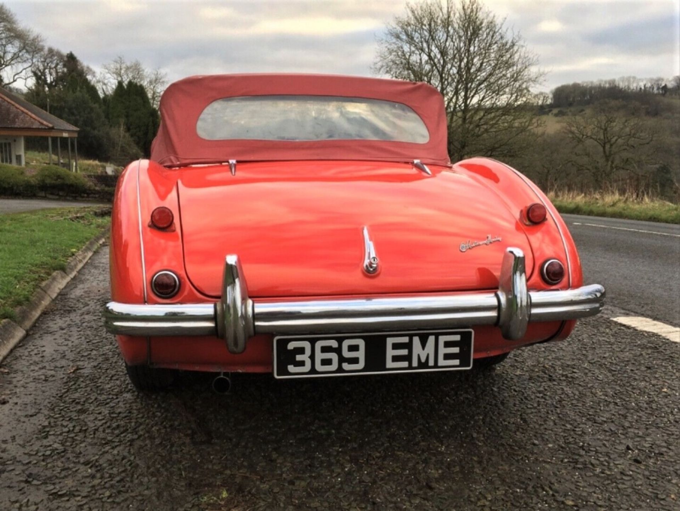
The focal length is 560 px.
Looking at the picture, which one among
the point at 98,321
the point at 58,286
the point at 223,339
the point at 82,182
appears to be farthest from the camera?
the point at 82,182

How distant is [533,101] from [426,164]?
2647 centimetres

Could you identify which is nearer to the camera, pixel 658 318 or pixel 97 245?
pixel 658 318

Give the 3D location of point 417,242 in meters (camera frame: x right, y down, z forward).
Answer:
(0.31, -0.05, 2.22)

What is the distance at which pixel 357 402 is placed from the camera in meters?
2.63

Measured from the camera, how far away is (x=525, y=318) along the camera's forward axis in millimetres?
2062

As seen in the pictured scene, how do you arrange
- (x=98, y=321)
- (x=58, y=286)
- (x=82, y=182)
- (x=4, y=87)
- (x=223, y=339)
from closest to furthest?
(x=223, y=339) → (x=98, y=321) → (x=58, y=286) → (x=82, y=182) → (x=4, y=87)

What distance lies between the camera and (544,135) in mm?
32219

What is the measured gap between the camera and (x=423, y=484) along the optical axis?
195cm

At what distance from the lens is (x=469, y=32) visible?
28.2 m

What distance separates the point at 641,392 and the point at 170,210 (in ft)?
7.87

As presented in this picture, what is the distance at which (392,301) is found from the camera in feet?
6.57

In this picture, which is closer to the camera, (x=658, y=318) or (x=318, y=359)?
(x=318, y=359)

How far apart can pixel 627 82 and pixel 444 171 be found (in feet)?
138

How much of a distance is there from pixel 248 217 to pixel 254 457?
0.93 meters

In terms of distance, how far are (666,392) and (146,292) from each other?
2.51m

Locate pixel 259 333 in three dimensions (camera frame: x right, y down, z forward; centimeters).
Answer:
(-28, 27, 195)

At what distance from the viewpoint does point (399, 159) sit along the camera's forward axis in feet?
10.7

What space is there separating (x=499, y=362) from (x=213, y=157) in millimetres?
1942

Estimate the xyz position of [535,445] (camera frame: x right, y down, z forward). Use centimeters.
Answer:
(78, 76, 224)

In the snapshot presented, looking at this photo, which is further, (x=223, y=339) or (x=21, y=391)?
(x=21, y=391)

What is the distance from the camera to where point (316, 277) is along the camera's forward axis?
2062 millimetres

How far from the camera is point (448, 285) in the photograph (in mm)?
2129
